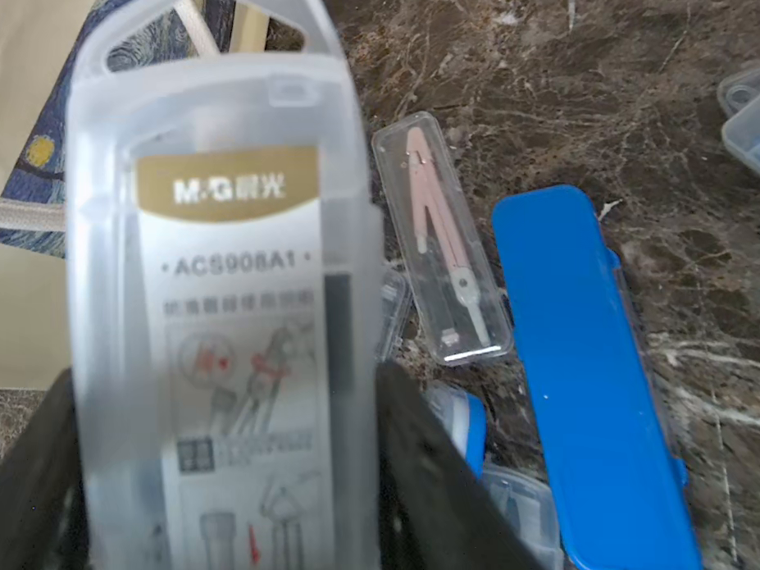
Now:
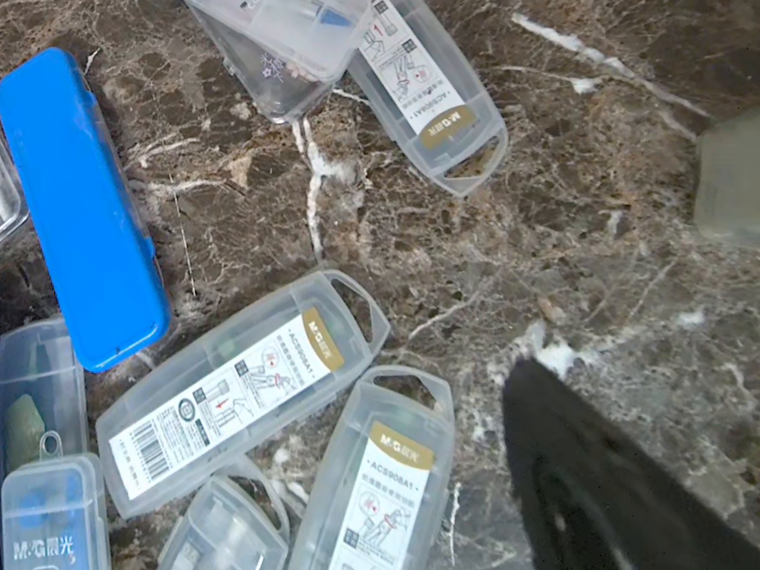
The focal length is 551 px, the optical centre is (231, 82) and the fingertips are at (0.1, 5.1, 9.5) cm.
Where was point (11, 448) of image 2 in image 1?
out of view
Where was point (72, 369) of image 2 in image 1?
[549, 548]
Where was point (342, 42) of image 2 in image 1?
out of view
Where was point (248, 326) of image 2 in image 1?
out of view
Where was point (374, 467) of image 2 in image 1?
out of view
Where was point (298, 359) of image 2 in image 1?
out of view
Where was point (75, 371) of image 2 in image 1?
[554, 553]
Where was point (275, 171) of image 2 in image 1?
out of view
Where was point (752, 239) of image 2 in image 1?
out of view
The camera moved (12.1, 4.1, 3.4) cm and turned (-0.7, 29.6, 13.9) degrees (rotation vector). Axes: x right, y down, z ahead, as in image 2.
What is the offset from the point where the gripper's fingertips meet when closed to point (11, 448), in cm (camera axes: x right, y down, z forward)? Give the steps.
Same point in image 1: out of view, so can't triangulate
Depth ≈ 25.4 cm
Right of the camera ≈ -10.2 cm
Down from the camera ≈ 15.7 cm
Offset = (right, down, depth) - fingertips = (-10.2, 15.7, 25.4) - (0.1, 5.1, 9.5) = (-10.3, 10.6, 15.9) cm
Between the fingers? no
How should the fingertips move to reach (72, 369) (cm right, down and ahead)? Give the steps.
Same point in image 1: (549, 548)
Lens distortion: small
Without the rotation = (549, 548) rotated by (0.7, -29.6, -13.9) degrees = (316, 417)
Disparity in x = 316 - 72 = 244 px
Pixels from centre = 316 - 231 = 85 px
Depth = (focal length · move right - pixels from centre · move ahead) / disparity = (551 · 12.1 - 85 · 3.4) / 244 = (6667.1 - 289) / 244 = 6378.1 / 244 = 26.1 cm
Right of the camera ≈ -7.6 cm
Down from the camera ≈ 12.7 cm
Offset = (right, down, depth) - fingertips = (-7.6, 12.7, 26.1) - (0.1, 5.1, 9.5) = (-7.7, 7.6, 16.6) cm
Between the fingers? no
